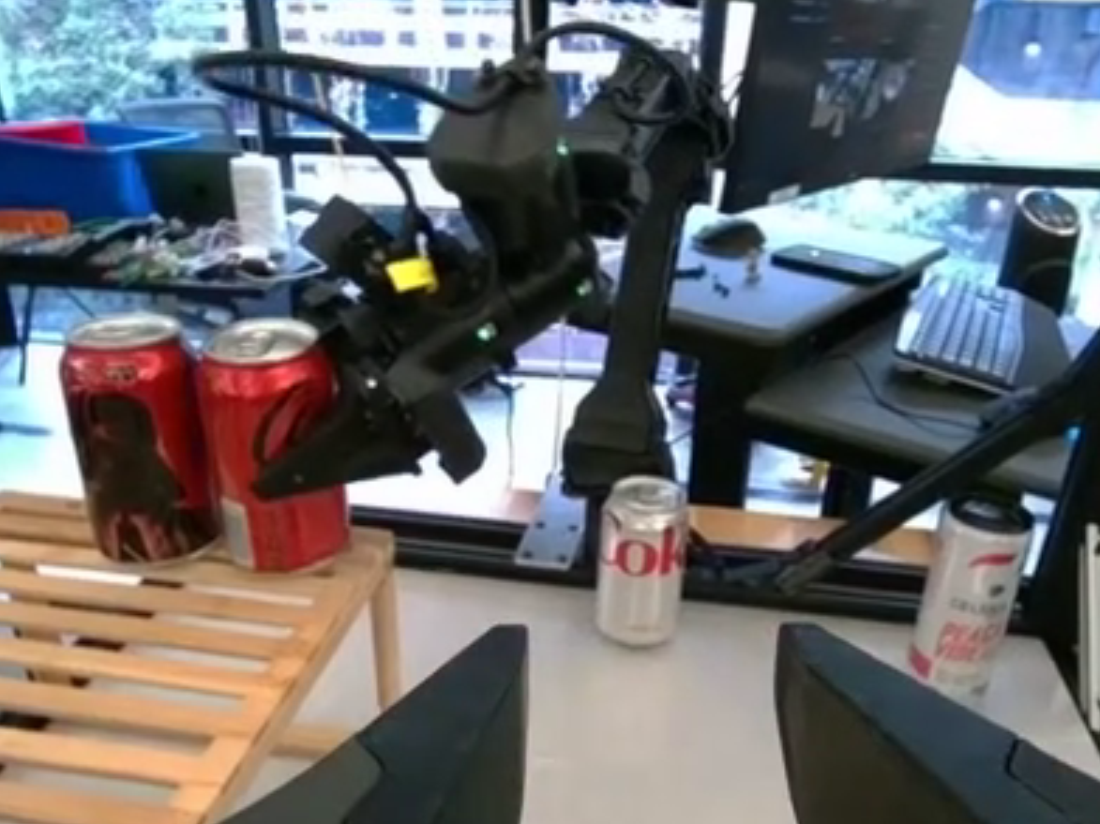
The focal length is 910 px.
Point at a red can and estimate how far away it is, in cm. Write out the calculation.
Position in the image: (139, 431)
Edges: (116, 315), (157, 562)
Apparent size = √((157 - 116)² + (562 - 315)²) = 250 px
Real size ≈ 12.6 cm
Distance = focal length · real size / apparent size = 910 · 12.6 / 250 = 45.9 cm
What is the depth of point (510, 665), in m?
0.092
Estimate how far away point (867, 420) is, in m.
0.983
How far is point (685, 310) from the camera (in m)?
1.047
